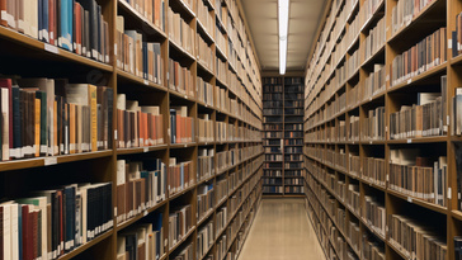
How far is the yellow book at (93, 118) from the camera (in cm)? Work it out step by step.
Endpoints: (92, 84), (93, 151)
True span ≈ 27.7 cm
Span in pixels = √((93 − 92)² + (151 − 84)²) = 67 px
Focal length ≈ 430 px
Depth = focal length × true span / span in pixels = 430 × 27.7 / 67 = 177.8 cm
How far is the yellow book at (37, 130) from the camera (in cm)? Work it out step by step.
Endpoints: (37, 97), (37, 156)
True span ≈ 18.8 cm
Span in pixels = 156 − 97 = 59 px
Depth = focal length × true span / span in pixels = 430 × 18.8 / 59 = 137.0 cm
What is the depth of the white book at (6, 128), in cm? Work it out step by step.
Endpoints: (6, 87), (6, 160)
True span ≈ 20.8 cm
Span in pixels = 160 − 87 = 73 px
Depth = focal length × true span / span in pixels = 430 × 20.8 / 73 = 122.5 cm
